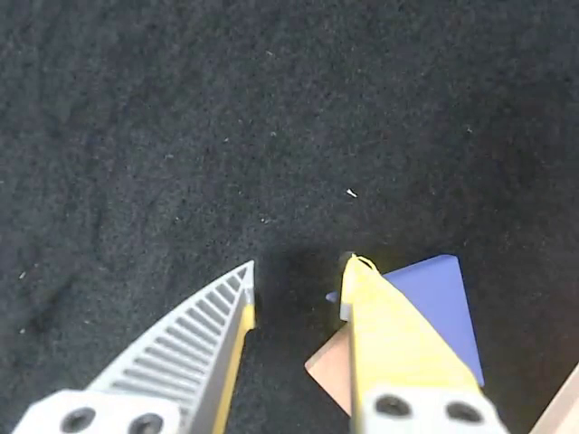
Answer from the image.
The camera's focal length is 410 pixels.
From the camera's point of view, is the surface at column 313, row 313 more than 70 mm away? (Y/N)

Y

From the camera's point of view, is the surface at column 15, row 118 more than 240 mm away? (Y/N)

N

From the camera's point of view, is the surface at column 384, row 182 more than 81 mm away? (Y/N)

Y

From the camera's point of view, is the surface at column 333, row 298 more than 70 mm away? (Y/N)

Y

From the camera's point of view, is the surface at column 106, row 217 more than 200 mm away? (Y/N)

N

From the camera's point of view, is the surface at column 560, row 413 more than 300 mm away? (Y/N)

N

